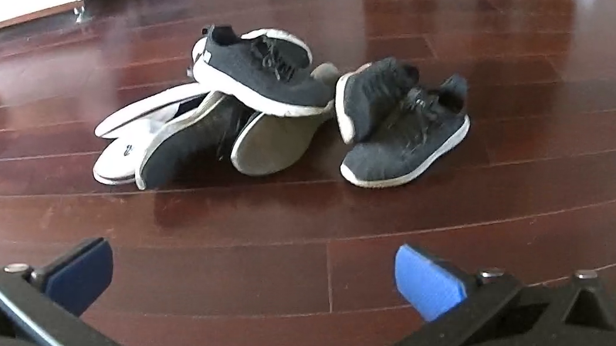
Query: On the horizontal interval spanning the centers of the black sneaker @ (x=429, y=122) and the dark navy sneaker @ (x=250, y=70), which end, right or left, is the dark navy sneaker @ (x=250, y=70) at?
A) left
B) right
Result: A
Query: Suppose the image is rotated so its right edge becomes the top edge. Would the dark navy sneaker @ (x=250, y=70) be below or above the black sneaker @ (x=429, y=122)?
A) below
B) above
Result: A
Query: If you slide a sheet of paper up over the printed photo from its bottom edge, which of the black sneaker @ (x=429, y=122) or the dark navy sneaker @ (x=250, y=70) gets hidden first?
A) the black sneaker
B) the dark navy sneaker
Result: A
